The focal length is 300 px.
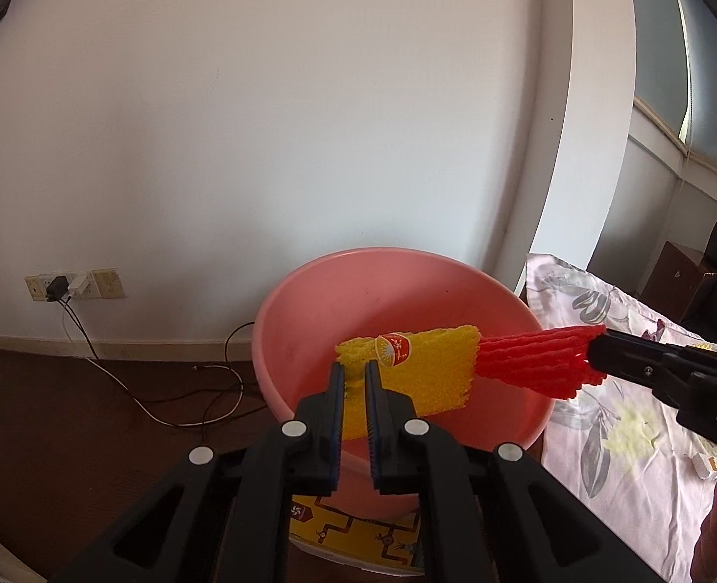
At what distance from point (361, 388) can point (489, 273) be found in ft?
2.465

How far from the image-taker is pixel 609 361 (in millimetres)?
90

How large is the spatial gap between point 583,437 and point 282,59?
0.653 m

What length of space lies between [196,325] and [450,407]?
29.39 inches

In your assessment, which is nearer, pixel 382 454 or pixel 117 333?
pixel 382 454

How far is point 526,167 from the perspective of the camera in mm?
588

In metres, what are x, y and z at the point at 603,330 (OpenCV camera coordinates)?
(0.108, 0.017, 0.100)

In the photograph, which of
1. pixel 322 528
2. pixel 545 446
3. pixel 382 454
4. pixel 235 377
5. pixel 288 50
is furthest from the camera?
pixel 235 377

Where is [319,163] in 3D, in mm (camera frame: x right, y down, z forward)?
(-76, -248, 544)

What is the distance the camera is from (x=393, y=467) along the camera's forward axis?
0.225 ft

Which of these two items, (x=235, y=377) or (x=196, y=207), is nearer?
(x=196, y=207)

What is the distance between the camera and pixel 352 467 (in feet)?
0.416

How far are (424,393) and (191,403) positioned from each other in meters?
0.754

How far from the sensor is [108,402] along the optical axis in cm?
60.9

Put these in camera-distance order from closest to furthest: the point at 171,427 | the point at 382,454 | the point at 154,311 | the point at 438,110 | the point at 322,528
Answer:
the point at 382,454
the point at 322,528
the point at 438,110
the point at 171,427
the point at 154,311

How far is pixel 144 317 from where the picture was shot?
663mm

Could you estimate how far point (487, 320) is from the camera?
26.6cm

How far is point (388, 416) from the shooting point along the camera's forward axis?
0.085m

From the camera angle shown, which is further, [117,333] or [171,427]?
[117,333]

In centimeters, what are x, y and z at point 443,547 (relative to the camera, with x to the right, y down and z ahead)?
(1.6, 4.9, 4.0)

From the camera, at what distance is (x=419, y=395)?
13.7 cm

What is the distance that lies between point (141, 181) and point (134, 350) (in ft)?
1.701

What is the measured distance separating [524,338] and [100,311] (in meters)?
0.947
